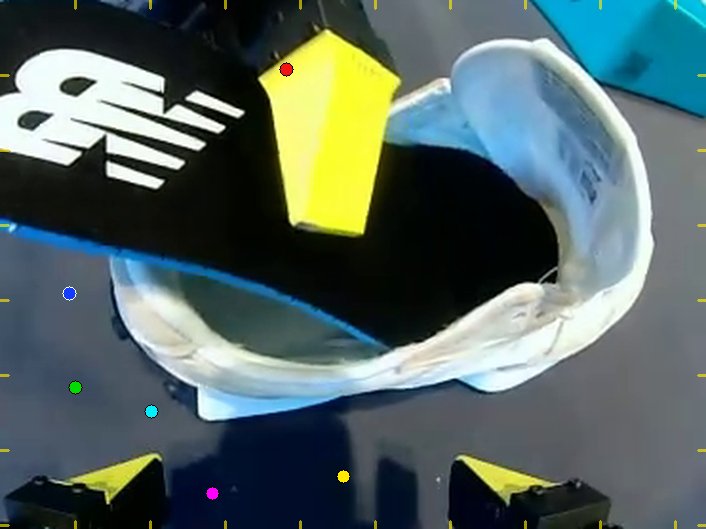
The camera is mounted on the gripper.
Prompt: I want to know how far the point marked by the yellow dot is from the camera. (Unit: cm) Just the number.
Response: 18.2

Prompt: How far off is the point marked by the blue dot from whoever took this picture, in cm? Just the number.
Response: 19.1

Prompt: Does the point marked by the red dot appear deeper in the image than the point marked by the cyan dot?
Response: no

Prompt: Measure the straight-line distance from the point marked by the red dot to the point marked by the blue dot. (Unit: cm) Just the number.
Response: 19.8

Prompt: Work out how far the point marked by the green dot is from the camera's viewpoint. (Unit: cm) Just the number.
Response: 17.3

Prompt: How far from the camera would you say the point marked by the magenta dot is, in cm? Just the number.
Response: 16.8

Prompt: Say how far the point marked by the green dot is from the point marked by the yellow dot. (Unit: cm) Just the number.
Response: 15.5

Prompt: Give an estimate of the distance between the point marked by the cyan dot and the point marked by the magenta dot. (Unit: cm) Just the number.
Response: 5.3

